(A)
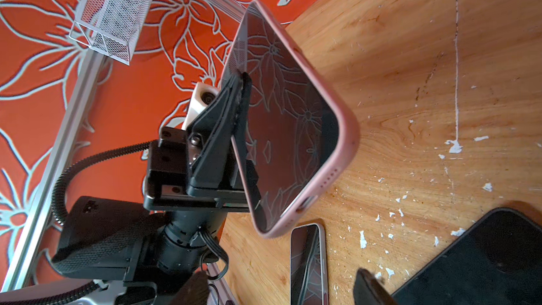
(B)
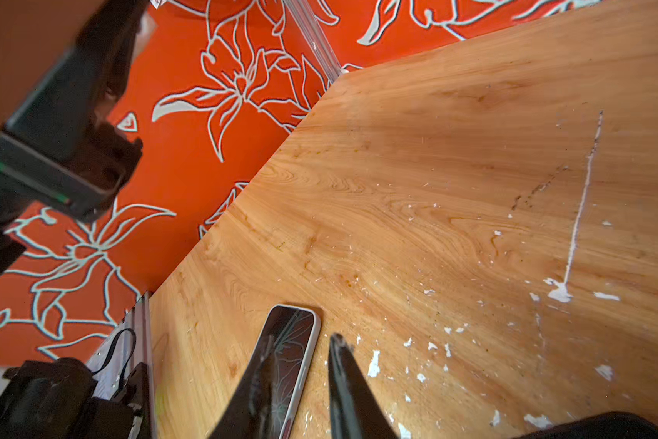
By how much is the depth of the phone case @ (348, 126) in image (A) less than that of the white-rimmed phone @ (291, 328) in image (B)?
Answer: 20 centimeters
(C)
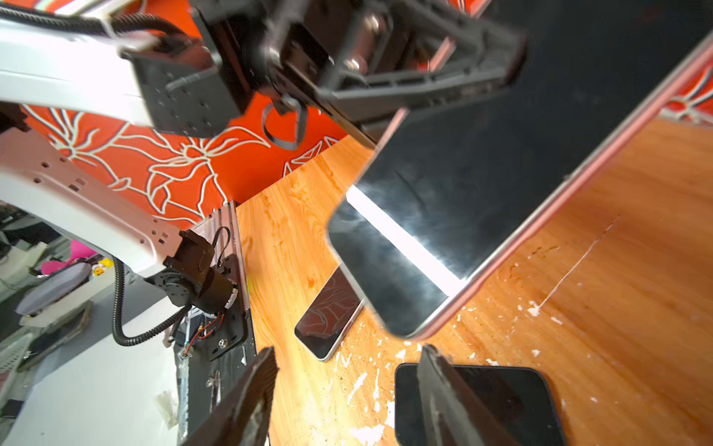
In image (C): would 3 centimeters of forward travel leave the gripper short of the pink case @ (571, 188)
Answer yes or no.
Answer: no
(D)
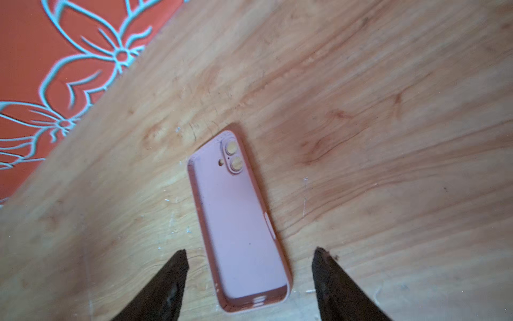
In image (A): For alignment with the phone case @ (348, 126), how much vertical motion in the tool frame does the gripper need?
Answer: 6 centimeters up
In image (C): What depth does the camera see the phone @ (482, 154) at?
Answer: 10 centimeters
